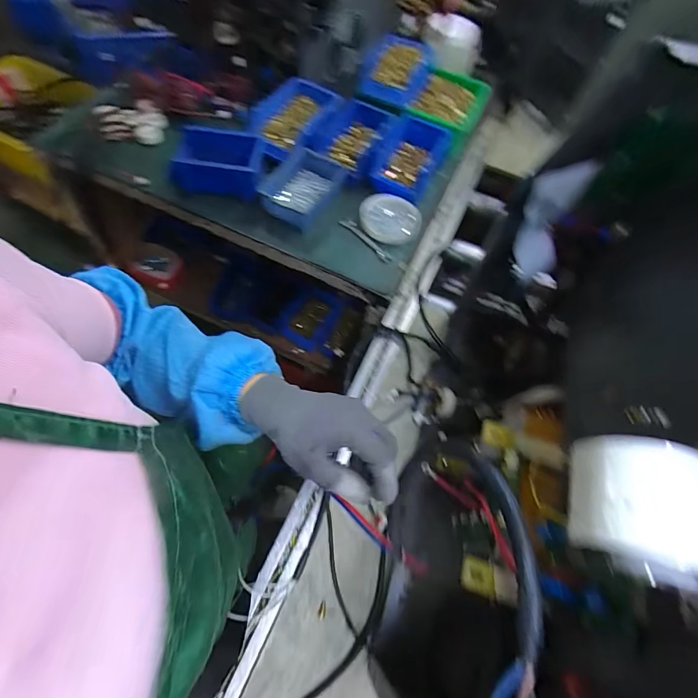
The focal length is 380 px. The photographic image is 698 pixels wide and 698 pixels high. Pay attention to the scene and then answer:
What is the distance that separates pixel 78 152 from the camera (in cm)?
70.0

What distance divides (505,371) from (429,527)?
23.8cm

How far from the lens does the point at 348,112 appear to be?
0.766m

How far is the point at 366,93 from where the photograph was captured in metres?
0.804

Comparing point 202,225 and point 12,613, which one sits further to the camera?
point 202,225

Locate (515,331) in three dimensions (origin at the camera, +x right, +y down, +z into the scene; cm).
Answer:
(23.3, -2.4, 52.6)

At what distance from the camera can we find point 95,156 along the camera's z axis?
694 millimetres

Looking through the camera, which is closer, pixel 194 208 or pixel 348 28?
pixel 194 208

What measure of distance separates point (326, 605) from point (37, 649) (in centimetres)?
35.6

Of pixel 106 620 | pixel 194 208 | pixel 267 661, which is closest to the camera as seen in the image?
pixel 106 620

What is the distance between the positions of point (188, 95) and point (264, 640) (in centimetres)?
93.4

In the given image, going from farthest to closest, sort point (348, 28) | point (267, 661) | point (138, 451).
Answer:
point (348, 28) → point (267, 661) → point (138, 451)

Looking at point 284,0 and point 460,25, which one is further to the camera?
point 460,25

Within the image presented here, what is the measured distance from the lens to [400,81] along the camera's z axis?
0.785 meters

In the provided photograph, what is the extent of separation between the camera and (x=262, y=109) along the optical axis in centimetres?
80.3

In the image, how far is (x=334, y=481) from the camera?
31.4 centimetres

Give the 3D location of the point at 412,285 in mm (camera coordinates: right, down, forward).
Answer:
(116, -115, 685)

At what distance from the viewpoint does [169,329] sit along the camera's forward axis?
355 mm

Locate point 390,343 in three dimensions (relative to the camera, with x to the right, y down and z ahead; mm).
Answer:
(69, -9, 631)

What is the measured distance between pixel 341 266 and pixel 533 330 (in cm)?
32.8

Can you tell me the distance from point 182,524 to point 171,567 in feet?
0.079

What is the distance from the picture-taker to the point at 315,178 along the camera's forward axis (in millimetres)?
745

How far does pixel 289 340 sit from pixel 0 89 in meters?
1.560
